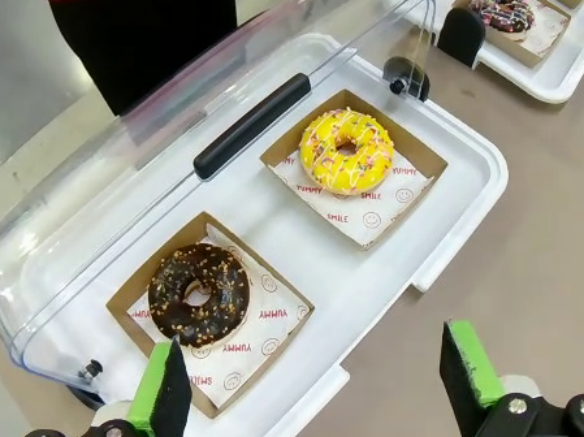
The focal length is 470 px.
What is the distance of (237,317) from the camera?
15.42 inches

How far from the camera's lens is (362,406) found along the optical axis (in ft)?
1.285

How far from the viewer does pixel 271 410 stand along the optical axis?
387 millimetres

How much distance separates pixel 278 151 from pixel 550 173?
0.309 m

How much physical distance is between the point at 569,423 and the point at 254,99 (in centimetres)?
27.0

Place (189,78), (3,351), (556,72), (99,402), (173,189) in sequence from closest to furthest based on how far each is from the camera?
1. (173,189)
2. (189,78)
3. (99,402)
4. (3,351)
5. (556,72)

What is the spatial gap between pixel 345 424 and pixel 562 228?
1.004 ft

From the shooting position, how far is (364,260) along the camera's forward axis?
1.449ft

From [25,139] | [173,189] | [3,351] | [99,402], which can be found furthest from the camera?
[25,139]

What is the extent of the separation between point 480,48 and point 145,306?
0.486 m

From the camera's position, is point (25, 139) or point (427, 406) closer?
point (427, 406)

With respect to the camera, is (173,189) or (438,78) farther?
(438,78)

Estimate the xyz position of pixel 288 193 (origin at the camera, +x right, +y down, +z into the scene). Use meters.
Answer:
(-0.004, -0.026, 0.475)

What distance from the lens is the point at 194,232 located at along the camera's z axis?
43.8 centimetres

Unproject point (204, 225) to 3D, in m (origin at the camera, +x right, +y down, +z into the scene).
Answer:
(-0.083, 0.007, 0.442)

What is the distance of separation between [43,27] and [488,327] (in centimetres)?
231.4

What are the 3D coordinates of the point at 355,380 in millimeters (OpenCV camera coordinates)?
(56, 145, 402)

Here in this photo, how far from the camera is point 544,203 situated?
466mm

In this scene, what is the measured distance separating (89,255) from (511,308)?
0.376 metres

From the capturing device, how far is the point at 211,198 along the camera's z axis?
0.476 meters

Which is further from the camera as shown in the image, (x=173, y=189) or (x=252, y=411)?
(x=252, y=411)

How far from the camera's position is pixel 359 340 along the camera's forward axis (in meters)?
0.396

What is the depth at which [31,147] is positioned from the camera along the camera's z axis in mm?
1624
